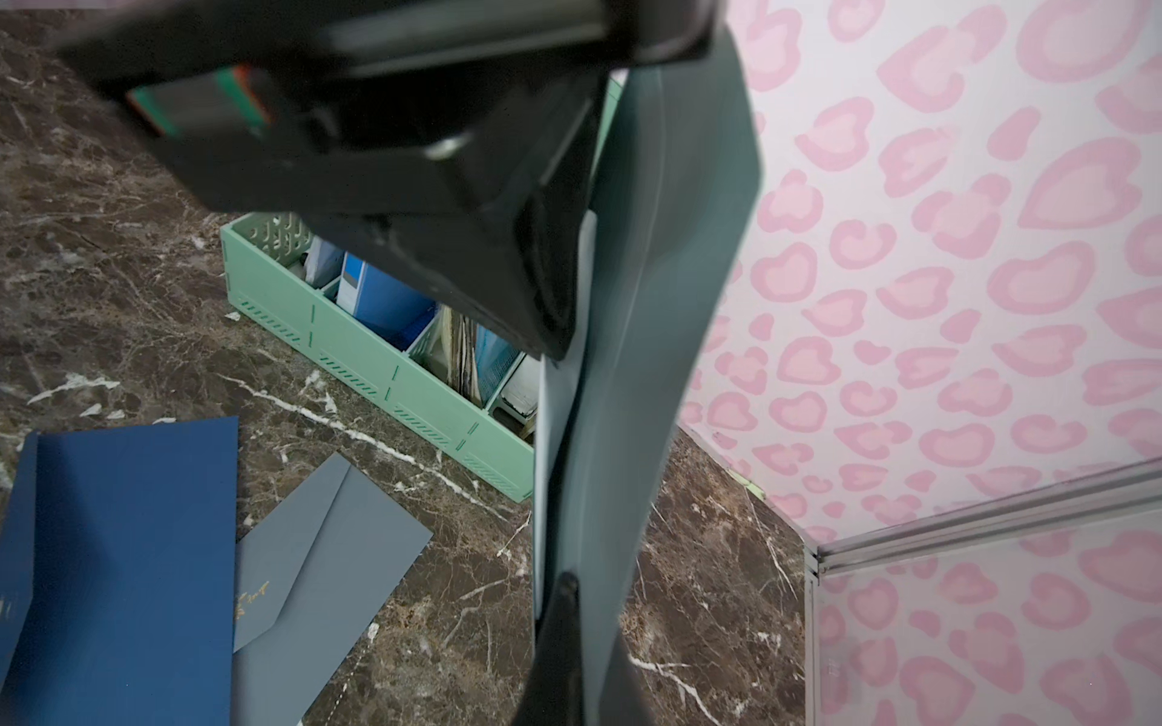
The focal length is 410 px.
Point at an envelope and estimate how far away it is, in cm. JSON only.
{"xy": [328, 553], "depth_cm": 32.2}
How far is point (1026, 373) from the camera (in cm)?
45.2
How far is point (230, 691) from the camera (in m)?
0.258
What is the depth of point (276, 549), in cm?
30.6
